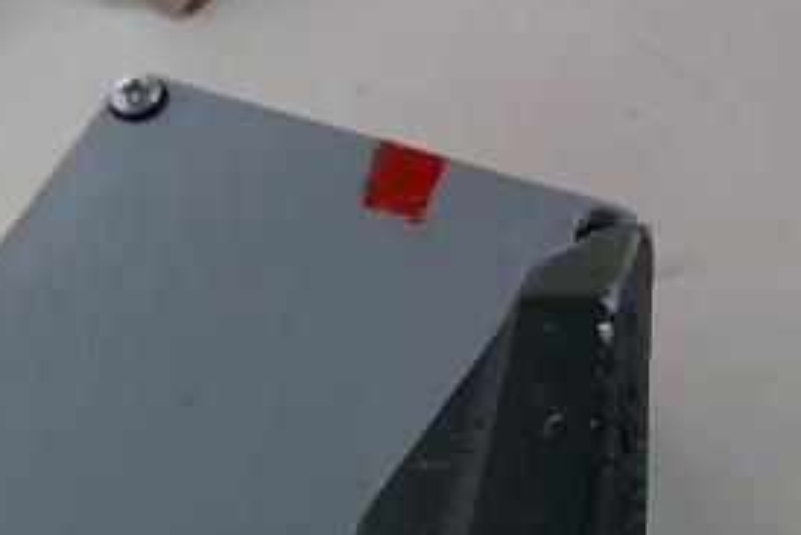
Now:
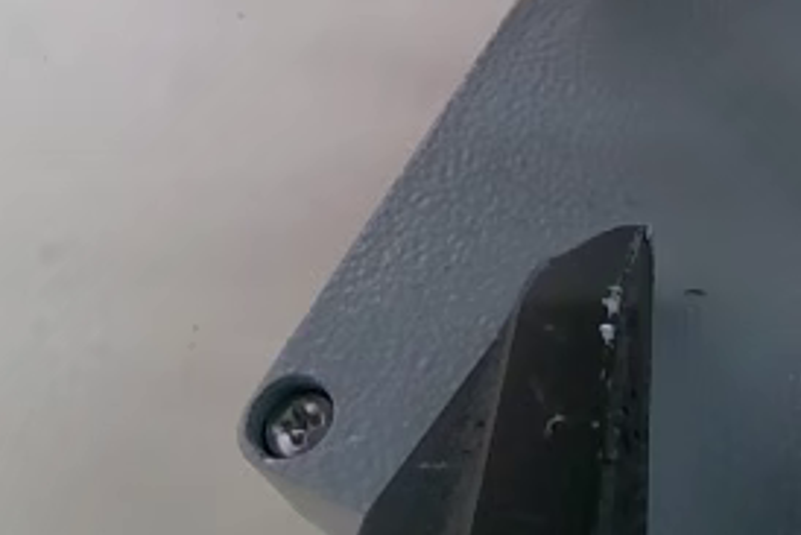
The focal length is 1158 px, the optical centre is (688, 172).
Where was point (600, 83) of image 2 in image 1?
[127, 235]
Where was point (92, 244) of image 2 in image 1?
out of view
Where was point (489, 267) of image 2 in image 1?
[18, 395]
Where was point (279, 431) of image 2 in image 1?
out of view
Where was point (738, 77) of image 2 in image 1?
[241, 226]
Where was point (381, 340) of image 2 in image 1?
out of view
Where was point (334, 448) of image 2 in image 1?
out of view
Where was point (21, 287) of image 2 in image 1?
out of view
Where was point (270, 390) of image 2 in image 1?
out of view
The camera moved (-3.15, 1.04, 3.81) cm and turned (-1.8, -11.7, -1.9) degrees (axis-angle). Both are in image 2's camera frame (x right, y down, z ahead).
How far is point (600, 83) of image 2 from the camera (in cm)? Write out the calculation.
Same point in image 1: (127, 235)
Lens distortion: small
Without the rotation = (127, 235) rotated by (1.8, 11.7, 1.9) degrees = (395, 182)
Shift in x = 395 - 600 = -205 px
Pixels from centre = 395 - 688 = -293 px
Depth = (focal length × move right - pixels from centre × move ahead) / shift = (1158 × (-3.15) - (-293) × 3.81) / (-205) = (-3647.7 - (-1116.33)) / (-205) = -2531.37 / (-205) = 12.3 cm
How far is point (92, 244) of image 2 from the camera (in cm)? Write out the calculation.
Same point in image 1: out of view, so can't triangulate
Depth ≈ 18.4 cm
